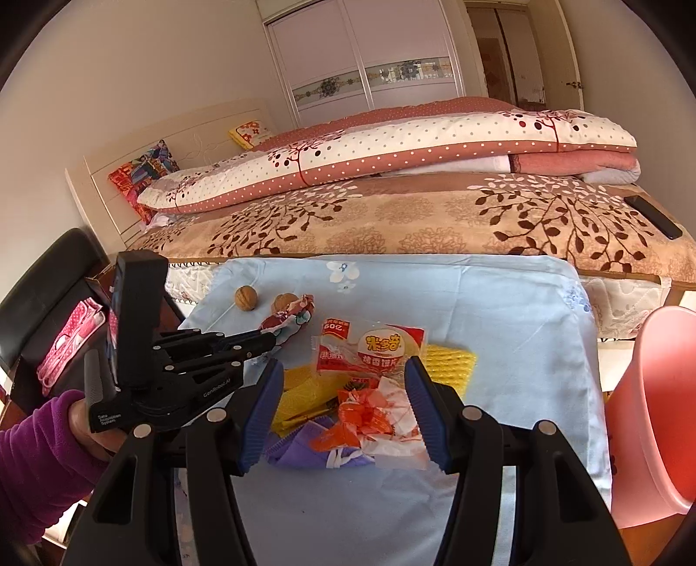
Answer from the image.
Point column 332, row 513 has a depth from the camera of 5.5 in.
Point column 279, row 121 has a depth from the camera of 85.5 in.
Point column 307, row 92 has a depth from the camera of 85.2 in.
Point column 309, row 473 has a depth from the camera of 6.6 in.
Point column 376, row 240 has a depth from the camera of 16.0 in.
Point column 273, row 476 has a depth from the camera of 6.6 in.
